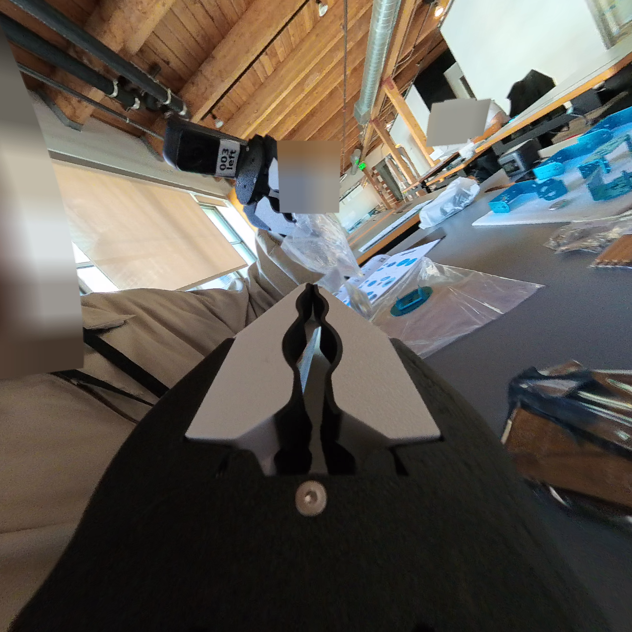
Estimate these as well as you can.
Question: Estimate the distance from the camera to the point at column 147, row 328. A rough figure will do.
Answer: 37cm

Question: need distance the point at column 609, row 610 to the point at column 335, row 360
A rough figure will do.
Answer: 14cm

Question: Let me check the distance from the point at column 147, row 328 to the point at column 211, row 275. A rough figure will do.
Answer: 293cm

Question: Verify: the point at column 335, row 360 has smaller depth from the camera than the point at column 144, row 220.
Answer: yes

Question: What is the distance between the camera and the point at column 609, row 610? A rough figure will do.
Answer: 10cm

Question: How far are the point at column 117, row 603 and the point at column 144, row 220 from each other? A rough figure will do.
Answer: 324cm

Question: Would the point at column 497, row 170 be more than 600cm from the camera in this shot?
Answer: no

